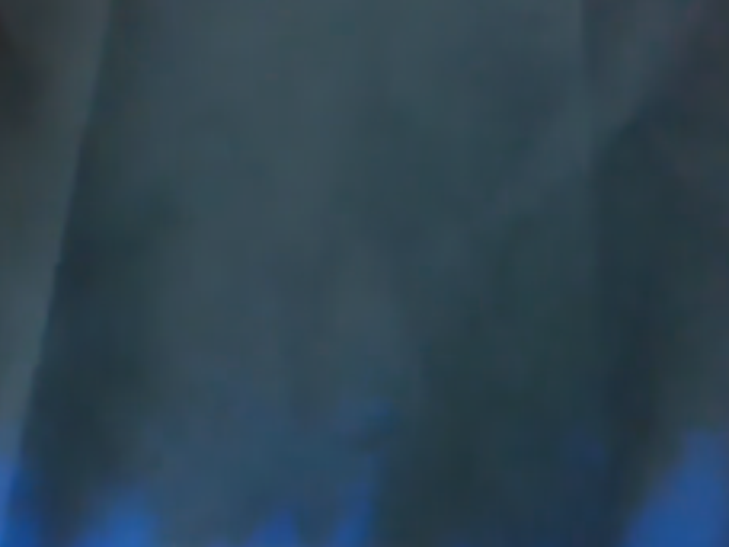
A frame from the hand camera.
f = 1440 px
Depth estimate for the surface at (241, 321), please. Round it. -> I'd estimate 35 centimeters.
Give the 3D distance separating the surface at (455, 180) and the surface at (62, 187). Round it. -> That's roughly 10 centimeters.
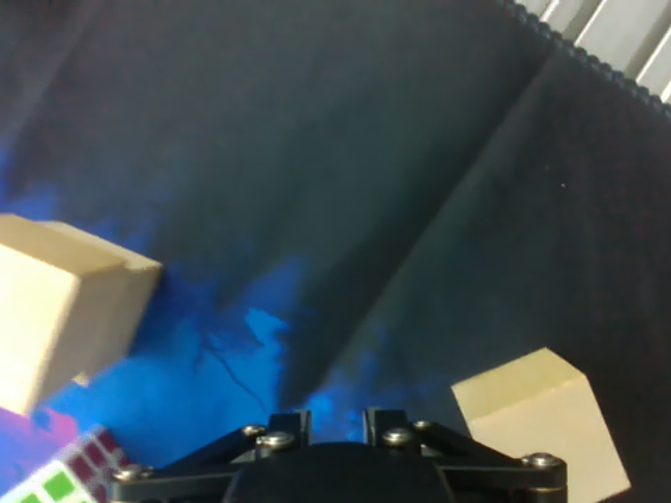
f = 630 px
Depth estimate for the surface at (666, 104), please. Round it. -> I'd estimate 35 centimeters.
Give the 3D distance separating the surface at (482, 275) and the surface at (306, 356). Round it. -> That's roughly 11 centimeters.
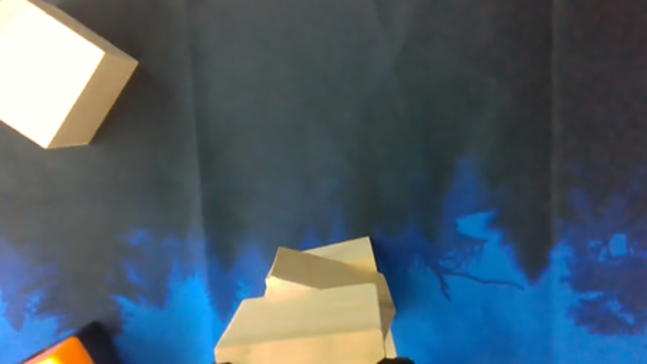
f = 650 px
Depth estimate for the surface at (381, 170), please. Round it. -> I'd estimate 40 centimeters.
Give the 3D distance separating the surface at (364, 12) and the surface at (514, 144). Round it. -> That's roughly 12 centimeters.
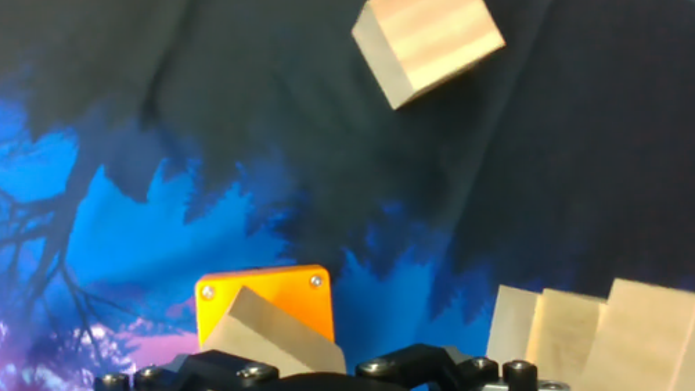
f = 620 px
Depth estimate for the surface at (636, 210), please. Round it. -> I'd estimate 44 centimeters.
Give the 3D distance separating the surface at (594, 258) and the surface at (26, 151). Round it. -> That's roughly 37 centimeters.
